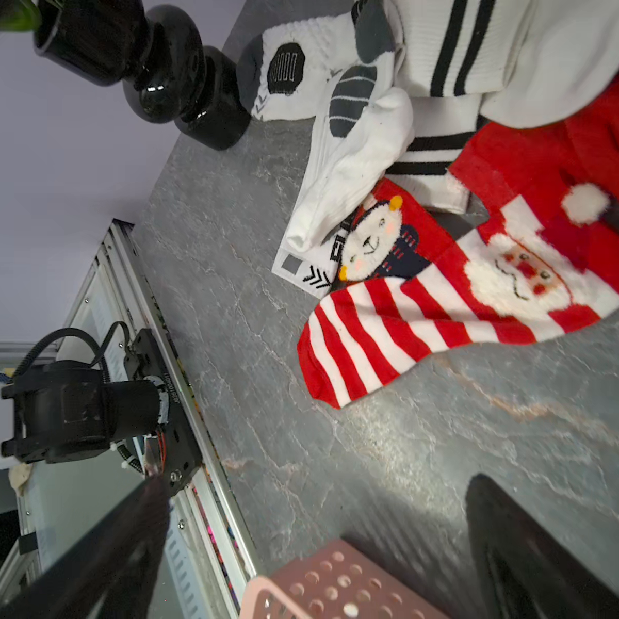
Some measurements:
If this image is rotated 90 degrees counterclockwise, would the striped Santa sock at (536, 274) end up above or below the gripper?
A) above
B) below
A) above
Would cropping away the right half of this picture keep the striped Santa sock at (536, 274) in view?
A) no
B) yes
A) no
